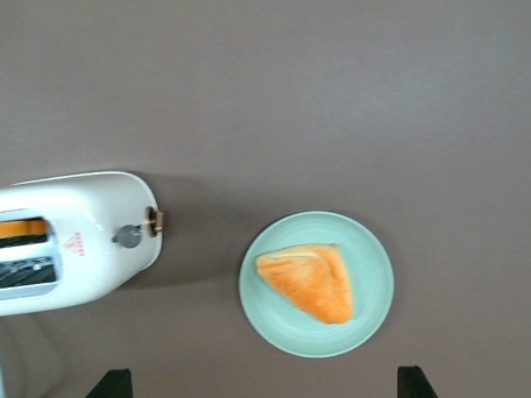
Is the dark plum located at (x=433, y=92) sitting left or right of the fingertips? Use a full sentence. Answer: No dark plum in view, so I can't say.
